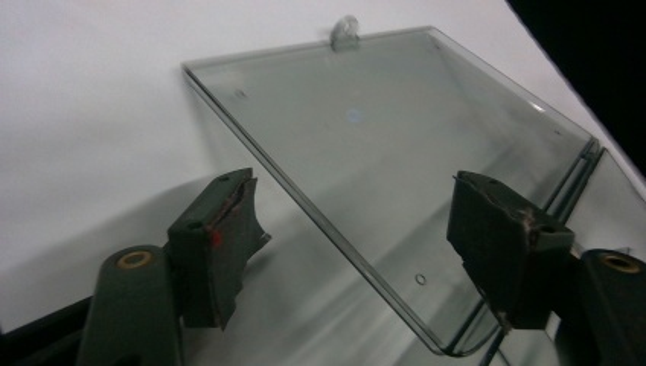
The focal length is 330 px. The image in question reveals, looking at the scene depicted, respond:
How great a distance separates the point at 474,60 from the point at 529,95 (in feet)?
0.220

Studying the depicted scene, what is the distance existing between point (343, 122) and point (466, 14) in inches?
8.30

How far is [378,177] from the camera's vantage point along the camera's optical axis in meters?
0.153

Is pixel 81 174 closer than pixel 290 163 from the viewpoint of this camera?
Yes

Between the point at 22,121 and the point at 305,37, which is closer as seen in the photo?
the point at 22,121

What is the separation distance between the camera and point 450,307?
14.0cm

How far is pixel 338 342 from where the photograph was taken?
112mm

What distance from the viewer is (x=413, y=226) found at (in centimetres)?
15.1

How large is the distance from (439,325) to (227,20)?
159 mm

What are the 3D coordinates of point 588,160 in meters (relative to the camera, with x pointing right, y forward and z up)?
(0.135, 0.166, 0.011)

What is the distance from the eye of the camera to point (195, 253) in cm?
6.0

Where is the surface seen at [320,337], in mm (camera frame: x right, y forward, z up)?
(-1, 110, -51)

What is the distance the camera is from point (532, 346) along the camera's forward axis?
0.153 m

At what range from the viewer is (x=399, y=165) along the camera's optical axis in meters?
0.164

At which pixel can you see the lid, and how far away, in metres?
[396,153], 0.166 metres

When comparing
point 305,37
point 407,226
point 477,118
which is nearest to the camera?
point 407,226

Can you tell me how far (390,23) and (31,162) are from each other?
0.203 m

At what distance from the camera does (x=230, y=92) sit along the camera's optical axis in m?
0.133
